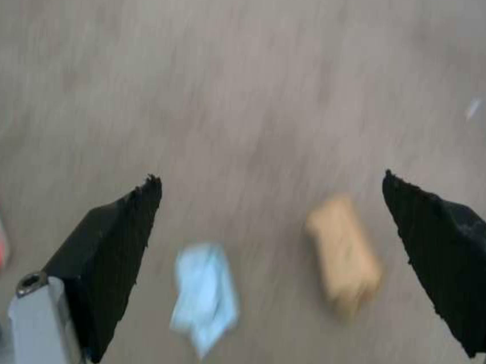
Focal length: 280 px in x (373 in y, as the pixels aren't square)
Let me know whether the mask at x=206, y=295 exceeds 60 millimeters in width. Yes.
